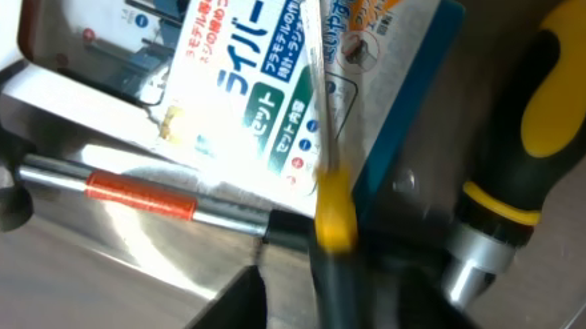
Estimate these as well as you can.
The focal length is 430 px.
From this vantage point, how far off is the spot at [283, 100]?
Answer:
Approx. 129 millimeters.
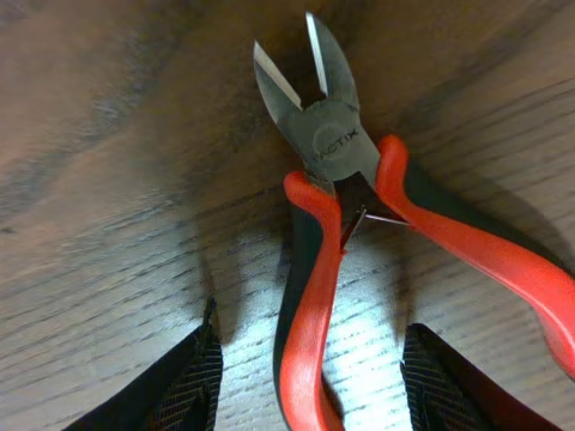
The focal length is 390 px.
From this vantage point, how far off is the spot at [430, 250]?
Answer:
Approx. 90 millimeters.
